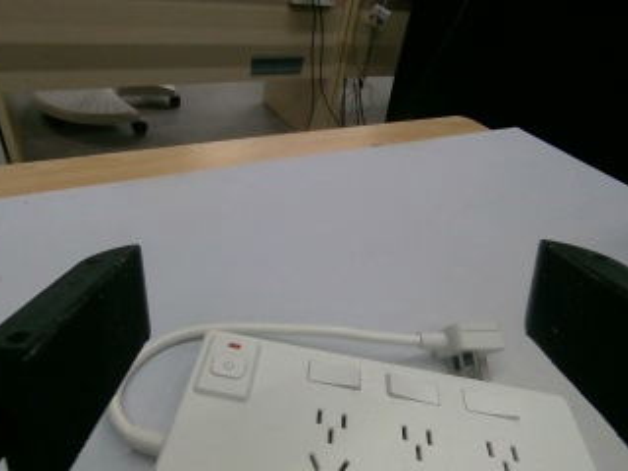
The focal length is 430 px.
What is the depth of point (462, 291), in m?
0.343
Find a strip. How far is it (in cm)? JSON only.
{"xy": [367, 413], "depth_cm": 22.0}
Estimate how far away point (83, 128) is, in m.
1.788
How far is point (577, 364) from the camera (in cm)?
8.3
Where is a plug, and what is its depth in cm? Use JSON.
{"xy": [468, 344], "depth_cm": 25.9}
